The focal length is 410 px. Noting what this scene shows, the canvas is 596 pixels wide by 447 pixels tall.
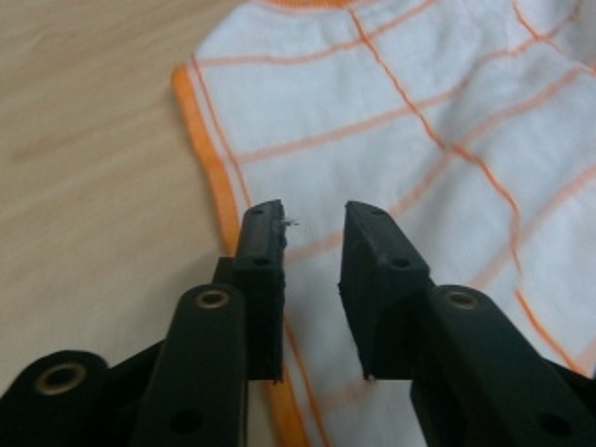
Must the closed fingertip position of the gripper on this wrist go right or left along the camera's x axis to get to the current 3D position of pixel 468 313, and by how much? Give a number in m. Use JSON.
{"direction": "right", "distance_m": 0.025}

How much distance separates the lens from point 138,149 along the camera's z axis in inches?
6.08

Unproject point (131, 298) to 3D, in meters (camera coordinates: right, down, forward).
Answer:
(-0.053, 0.024, 0.126)

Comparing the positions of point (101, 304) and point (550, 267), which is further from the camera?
point (550, 267)

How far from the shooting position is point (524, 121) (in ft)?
0.586

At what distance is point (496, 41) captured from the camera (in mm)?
206

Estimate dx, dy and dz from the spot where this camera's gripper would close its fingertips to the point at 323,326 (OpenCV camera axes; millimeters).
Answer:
(4, 24, 11)

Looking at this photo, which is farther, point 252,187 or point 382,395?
point 252,187

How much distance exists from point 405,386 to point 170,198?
0.099m

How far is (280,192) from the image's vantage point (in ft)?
0.492

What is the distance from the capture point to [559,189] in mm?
162

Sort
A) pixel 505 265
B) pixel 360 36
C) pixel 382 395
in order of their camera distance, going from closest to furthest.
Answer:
pixel 382 395 < pixel 505 265 < pixel 360 36

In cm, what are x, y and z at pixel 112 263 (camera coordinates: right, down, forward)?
(-6.2, 1.3, 13.1)

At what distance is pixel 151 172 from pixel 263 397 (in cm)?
9.0

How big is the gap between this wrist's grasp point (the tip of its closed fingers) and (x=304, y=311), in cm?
2.4

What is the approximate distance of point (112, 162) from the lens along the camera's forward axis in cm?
15.0

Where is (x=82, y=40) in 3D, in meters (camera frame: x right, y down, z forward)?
(-0.101, -0.086, 0.183)

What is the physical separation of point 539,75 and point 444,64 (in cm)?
4.5

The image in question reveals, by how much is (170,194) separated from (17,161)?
0.201 ft

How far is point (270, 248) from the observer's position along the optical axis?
8.3 cm

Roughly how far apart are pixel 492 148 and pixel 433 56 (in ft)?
0.189

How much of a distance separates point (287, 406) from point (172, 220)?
72 millimetres

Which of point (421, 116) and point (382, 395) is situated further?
point (421, 116)

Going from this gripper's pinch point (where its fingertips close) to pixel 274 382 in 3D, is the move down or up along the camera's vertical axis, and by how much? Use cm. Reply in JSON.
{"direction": "down", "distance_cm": 3.9}

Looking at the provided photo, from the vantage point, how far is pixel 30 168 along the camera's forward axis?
14.6 cm

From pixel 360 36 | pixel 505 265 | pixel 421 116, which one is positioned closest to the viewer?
pixel 505 265

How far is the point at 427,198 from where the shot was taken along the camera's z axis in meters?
0.154
